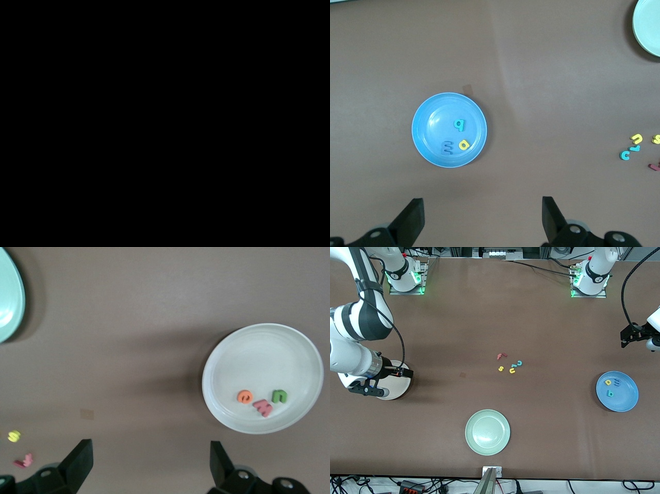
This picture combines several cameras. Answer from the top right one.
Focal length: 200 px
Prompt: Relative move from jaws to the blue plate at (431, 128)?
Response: 0.167 m left, 0.021 m up, 0.379 m forward.

